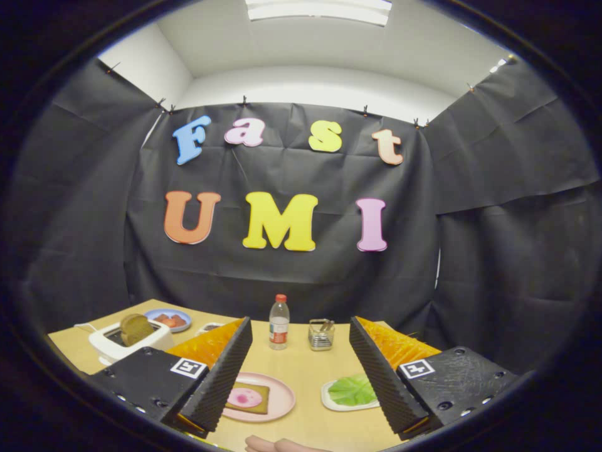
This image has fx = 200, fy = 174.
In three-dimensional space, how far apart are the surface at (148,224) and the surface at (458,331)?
about 1763 millimetres

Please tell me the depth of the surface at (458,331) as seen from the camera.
about 633 millimetres

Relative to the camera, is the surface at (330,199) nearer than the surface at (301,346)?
no

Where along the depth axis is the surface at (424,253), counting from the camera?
about 957 millimetres

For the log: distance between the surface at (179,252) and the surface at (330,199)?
about 844 millimetres

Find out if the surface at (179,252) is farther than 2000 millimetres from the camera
no

